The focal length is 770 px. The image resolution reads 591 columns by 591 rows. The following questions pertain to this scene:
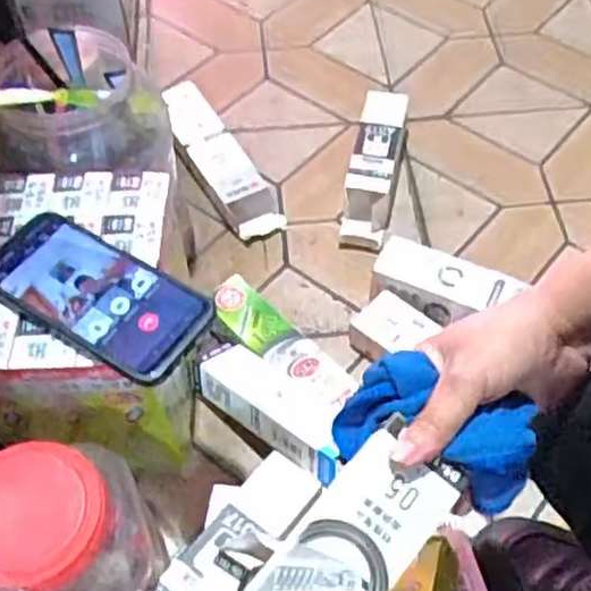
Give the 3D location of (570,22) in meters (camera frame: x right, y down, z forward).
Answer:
(0.352, -0.347, 1.011)

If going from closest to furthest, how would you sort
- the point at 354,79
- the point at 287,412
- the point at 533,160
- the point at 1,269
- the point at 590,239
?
the point at 1,269 → the point at 287,412 → the point at 590,239 → the point at 533,160 → the point at 354,79

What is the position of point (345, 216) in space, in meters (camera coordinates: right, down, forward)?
(0.053, -0.082, 0.822)

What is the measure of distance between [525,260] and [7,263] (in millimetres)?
504

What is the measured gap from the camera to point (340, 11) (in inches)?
41.13

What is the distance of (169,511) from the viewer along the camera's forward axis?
64.0cm

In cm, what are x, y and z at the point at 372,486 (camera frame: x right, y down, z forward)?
(4.1, 10.0, 39.6)

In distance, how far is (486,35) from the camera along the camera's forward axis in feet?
3.301

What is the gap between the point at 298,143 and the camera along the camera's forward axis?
2.990 feet

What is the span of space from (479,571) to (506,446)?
0.197m

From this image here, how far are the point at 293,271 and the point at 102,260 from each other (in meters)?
0.270

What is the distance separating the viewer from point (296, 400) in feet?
2.082

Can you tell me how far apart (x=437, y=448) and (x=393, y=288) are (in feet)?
1.111

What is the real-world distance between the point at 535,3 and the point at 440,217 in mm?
370

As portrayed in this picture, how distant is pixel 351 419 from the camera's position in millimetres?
435

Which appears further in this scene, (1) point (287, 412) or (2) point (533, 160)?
(2) point (533, 160)

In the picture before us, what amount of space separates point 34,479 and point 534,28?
844mm

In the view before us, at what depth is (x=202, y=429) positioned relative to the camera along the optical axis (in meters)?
0.681

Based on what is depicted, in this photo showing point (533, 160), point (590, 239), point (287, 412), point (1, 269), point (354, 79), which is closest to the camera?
point (1, 269)

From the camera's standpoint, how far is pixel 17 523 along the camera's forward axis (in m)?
0.454

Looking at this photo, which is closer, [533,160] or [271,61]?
[533,160]

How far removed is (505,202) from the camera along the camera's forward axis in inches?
33.12

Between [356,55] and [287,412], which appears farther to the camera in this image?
[356,55]
